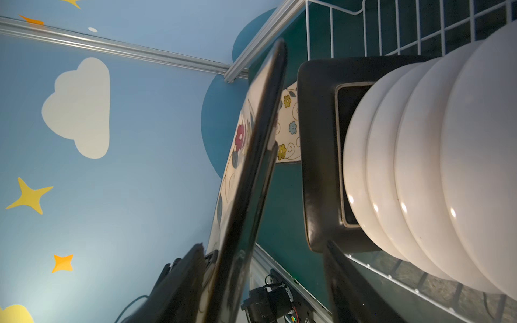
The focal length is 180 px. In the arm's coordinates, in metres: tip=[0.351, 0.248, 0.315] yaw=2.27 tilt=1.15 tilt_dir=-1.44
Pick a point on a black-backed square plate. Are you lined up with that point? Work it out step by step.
Black-backed square plate: pixel (318, 168)
Going straight down, the gripper lands at: (257, 250)
Error right in the image ~ -0.053 m, after correcting for the viewing angle (in raw pixels, the point is right of the landing spot)
Error up in the image ~ 0.034 m
Image right, in the arm's axes = (cos(yaw), sin(yaw)) = (cos(2.27), sin(2.27)) = (-0.644, 0.765)
Image up, in the arm's axes = (-sin(yaw), cos(yaw)) = (-0.765, -0.644)
Move = error right * image right + error up * image up = -0.053 * (-0.644, 0.765) + 0.034 * (-0.765, -0.644) = (0.008, -0.062) m
New position = tip + move = (0.351, 0.248) + (0.008, -0.062) = (0.359, 0.186) m
Distance to move = sqrt(0.008**2 + (-0.062)**2) = 0.063 m
Lined up (within 0.02 m)? 0.063 >= 0.02, so no
